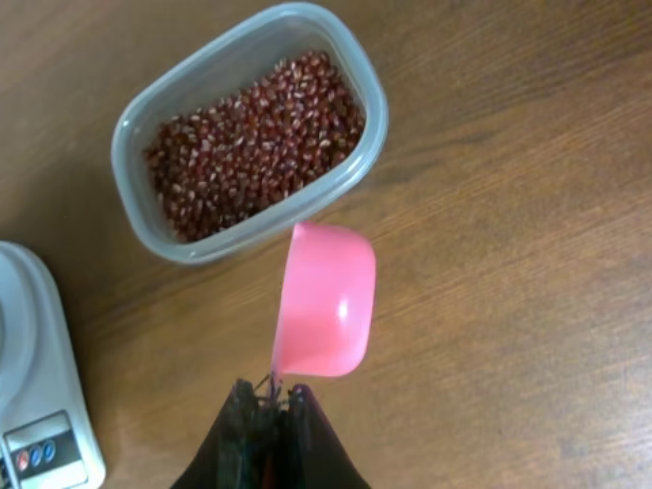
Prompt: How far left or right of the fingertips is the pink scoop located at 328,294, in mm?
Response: 11 mm right.

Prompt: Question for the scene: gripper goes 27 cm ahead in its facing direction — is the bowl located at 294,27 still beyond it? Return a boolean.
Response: False

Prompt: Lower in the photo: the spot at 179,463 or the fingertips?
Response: The spot at 179,463.

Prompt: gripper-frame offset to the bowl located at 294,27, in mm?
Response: 7 mm right, 79 mm up, 209 mm forward.

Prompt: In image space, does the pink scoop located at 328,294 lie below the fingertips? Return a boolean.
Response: False.

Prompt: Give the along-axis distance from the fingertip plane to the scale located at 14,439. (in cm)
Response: About 17.4 cm.

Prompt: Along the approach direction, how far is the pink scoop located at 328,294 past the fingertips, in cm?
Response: About 1.7 cm.

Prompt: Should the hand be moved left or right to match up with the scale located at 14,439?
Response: Left.

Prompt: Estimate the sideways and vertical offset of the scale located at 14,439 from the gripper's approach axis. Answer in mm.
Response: 209 mm left, 210 mm down.

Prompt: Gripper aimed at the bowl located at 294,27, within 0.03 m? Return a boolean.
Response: False

